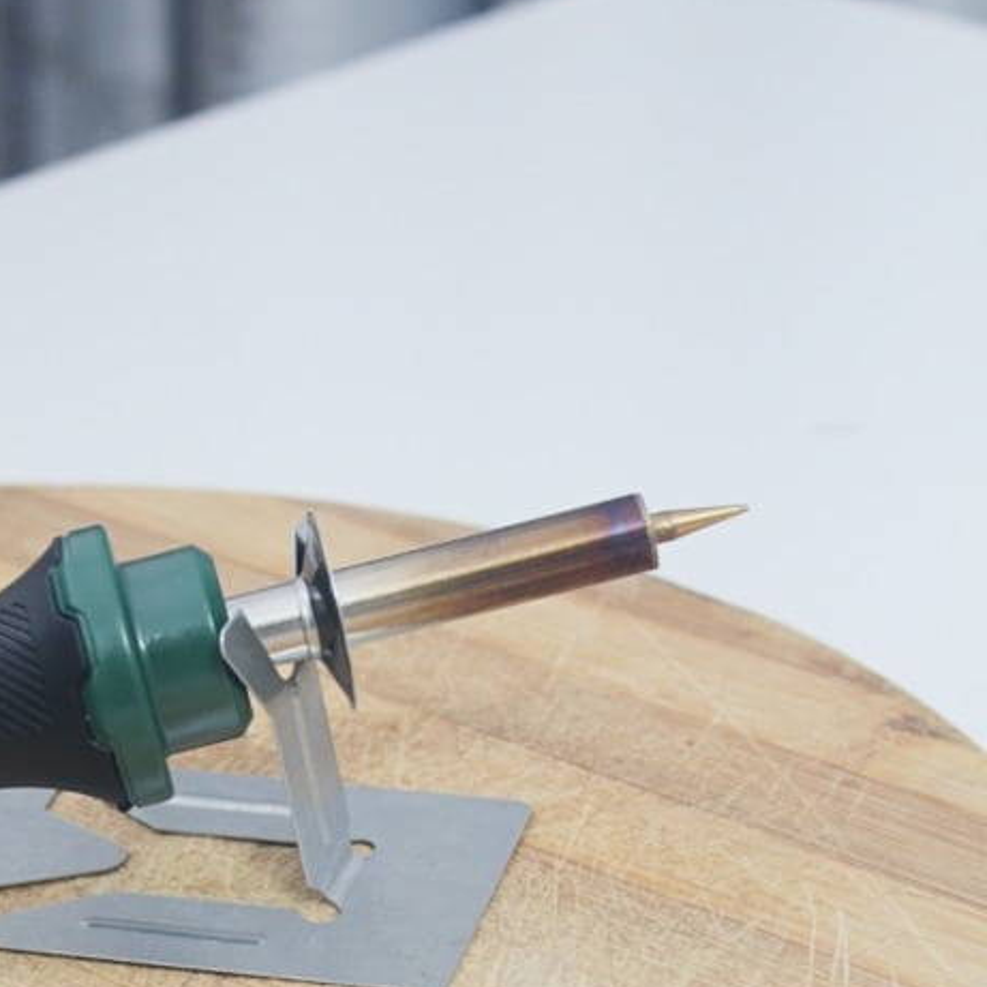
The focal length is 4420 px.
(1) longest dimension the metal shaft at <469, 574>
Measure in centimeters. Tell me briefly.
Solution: The longest measurement of the metal shaft at <469, 574> is around 6.4 centimetres.
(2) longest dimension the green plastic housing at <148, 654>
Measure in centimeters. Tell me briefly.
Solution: The longest measurement of the green plastic housing at <148, 654> is around 3.5 centimetres.
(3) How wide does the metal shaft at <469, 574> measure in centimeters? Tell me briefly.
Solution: The metal shaft at <469, 574> is approximately 1.0 centimetres in width.
